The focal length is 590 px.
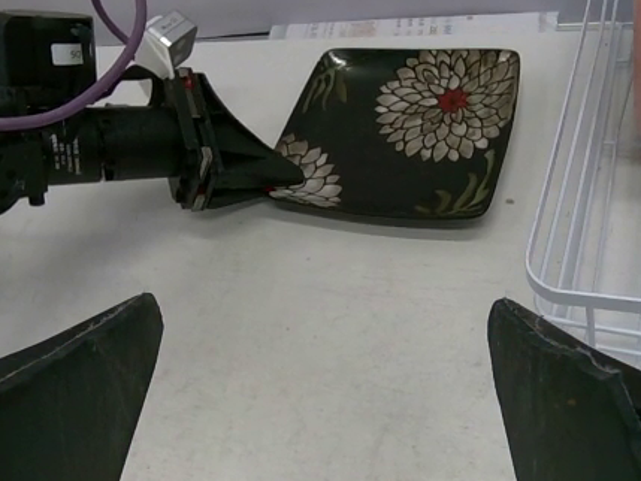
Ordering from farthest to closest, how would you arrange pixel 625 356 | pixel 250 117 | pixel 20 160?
pixel 250 117 > pixel 20 160 > pixel 625 356

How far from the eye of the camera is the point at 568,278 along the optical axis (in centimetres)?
39.6

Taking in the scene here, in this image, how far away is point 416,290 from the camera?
421 mm

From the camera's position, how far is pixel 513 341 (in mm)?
128

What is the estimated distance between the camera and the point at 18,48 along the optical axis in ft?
1.247

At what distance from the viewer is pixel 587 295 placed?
26.0 centimetres

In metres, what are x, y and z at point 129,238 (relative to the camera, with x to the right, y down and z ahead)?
(-0.171, -0.002, 0.532)

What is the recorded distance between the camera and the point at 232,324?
1.461 ft

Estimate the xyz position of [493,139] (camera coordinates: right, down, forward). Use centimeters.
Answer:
(13.9, -8.1, 46.5)

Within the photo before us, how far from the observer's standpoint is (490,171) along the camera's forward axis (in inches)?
17.59

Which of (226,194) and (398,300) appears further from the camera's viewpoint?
(226,194)

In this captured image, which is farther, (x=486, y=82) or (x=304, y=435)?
(x=486, y=82)

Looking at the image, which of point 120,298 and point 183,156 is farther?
point 120,298

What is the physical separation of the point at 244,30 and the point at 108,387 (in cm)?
67.6

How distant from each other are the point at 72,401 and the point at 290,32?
0.650 m

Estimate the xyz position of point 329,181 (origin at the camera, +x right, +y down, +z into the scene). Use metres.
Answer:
(0.008, -0.050, 0.495)

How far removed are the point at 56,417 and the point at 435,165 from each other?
1.342 feet

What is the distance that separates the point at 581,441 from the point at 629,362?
301 mm

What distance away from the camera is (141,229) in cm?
53.5

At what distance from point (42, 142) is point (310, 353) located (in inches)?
9.09

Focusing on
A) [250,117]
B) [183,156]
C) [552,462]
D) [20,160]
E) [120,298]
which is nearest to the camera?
[552,462]

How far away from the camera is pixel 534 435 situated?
11.4 centimetres

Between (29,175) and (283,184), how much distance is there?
19.0cm
